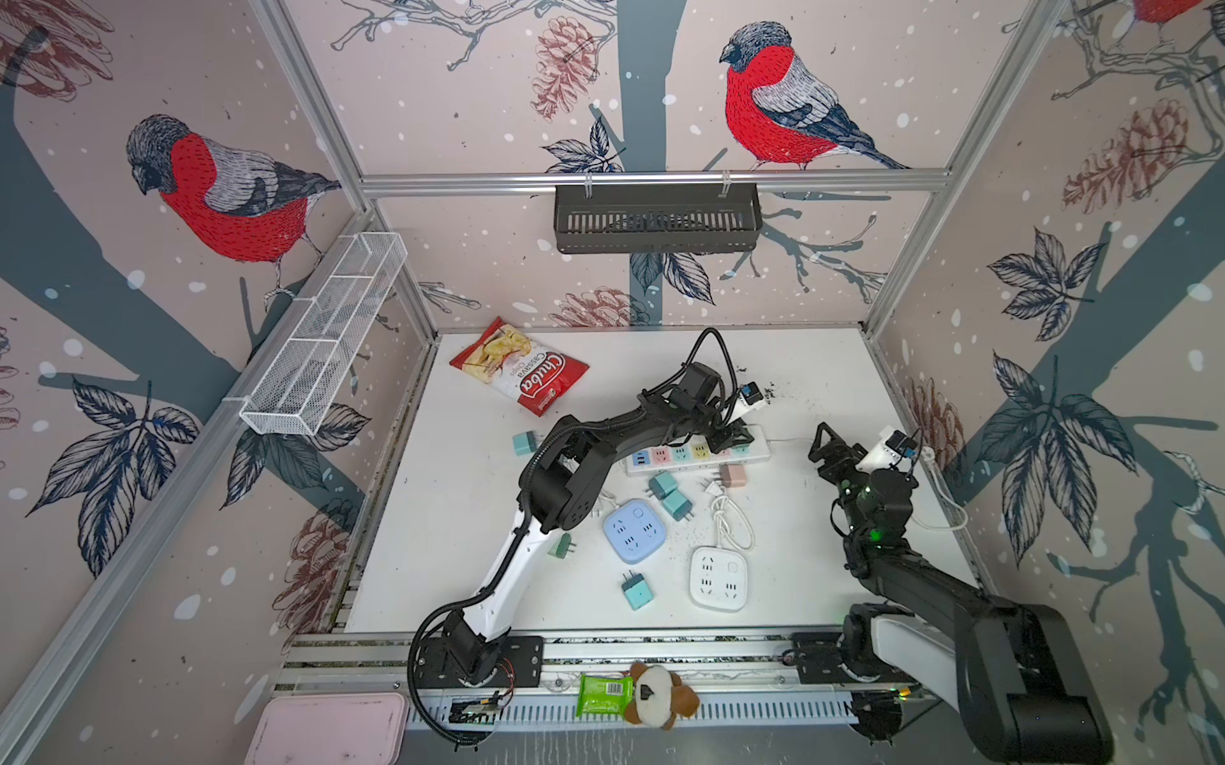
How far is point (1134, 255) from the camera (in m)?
0.585
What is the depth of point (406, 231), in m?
1.055
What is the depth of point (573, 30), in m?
0.780
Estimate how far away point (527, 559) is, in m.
0.617
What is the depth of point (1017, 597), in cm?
81.9
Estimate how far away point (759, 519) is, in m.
0.899
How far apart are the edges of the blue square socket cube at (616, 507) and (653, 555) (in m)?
0.110
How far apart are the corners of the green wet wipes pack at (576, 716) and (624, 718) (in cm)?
7.3
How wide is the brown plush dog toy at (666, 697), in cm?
10.0
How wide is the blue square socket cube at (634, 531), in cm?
10.1
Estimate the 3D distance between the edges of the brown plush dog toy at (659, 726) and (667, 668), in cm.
7.3
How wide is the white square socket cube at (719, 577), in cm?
10.4
